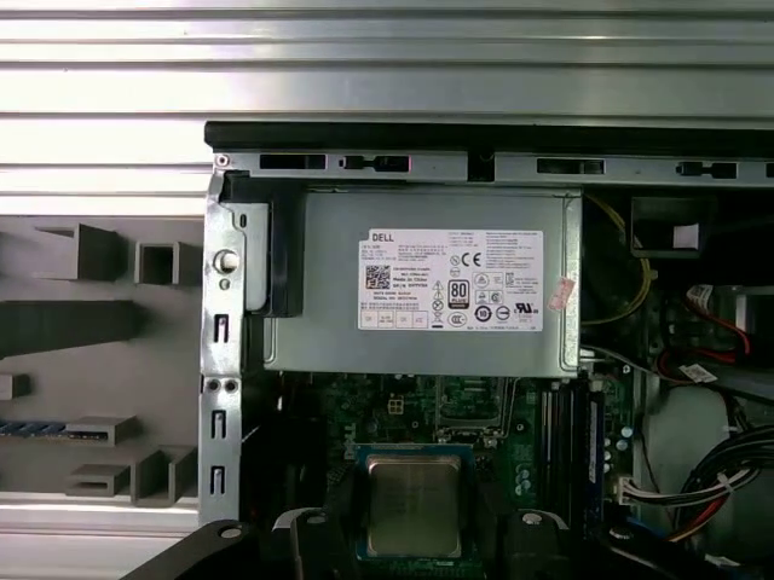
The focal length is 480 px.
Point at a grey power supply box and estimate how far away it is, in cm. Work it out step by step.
Pixel: (422, 303)
Edge pixels: (303, 277), (576, 283)
Size in pixels = √((576 - 303)² + (283 - 277)²) = 273 px
Actual size ≈ 11.5 cm
Depth = focal length × actual size / size in pixels = 480 × 11.5 / 273 = 20.2 cm
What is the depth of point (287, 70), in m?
0.365
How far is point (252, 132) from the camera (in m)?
0.191
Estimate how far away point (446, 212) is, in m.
0.202
